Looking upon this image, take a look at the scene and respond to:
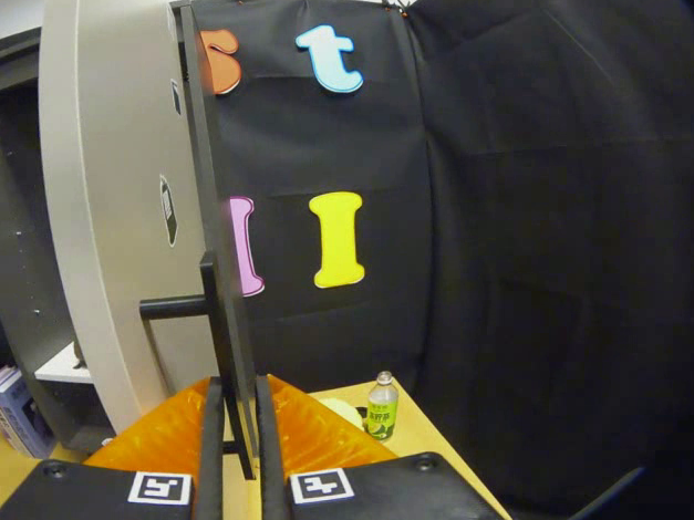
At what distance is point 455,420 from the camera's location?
1265 millimetres

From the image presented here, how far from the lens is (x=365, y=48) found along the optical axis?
1060 millimetres

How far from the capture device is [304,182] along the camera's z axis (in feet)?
3.48

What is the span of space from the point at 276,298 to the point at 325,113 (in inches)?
26.66

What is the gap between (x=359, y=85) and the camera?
1062mm

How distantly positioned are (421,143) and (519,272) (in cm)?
59.4

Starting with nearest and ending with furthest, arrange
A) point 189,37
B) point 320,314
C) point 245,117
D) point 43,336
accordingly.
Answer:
point 189,37, point 43,336, point 245,117, point 320,314

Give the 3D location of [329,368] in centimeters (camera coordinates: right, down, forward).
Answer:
(-4.3, 43.7, 122.8)

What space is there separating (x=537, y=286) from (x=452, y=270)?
0.36 metres

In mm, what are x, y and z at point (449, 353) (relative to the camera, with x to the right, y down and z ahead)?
(404, 399, 1298)

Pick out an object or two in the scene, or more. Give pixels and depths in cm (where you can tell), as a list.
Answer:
- shoe cabinet door (104, 167)
- small green-labelled bottle (382, 407): 68.7 cm
- dark cabinet (8, 234): 38.2 cm
- light shelf (63, 367): 43.2 cm

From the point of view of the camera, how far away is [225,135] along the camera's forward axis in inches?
36.93

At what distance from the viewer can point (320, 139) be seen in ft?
3.46

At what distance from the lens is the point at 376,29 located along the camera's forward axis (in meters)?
1.07

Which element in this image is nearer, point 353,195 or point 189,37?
point 189,37

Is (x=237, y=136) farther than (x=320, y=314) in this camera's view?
No

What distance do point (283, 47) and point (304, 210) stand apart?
609mm

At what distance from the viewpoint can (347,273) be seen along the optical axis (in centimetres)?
117.4
